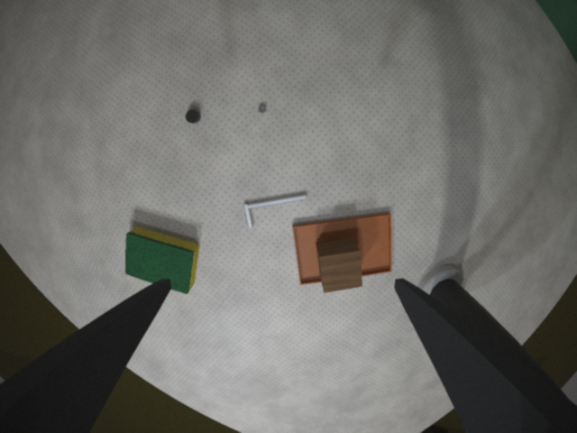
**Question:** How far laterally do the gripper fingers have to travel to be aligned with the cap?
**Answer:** left 12.5 centimeters

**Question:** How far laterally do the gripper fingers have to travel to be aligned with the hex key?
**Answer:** left 2.5 centimeters

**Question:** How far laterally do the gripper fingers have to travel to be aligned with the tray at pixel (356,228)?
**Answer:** right 9.8 centimeters

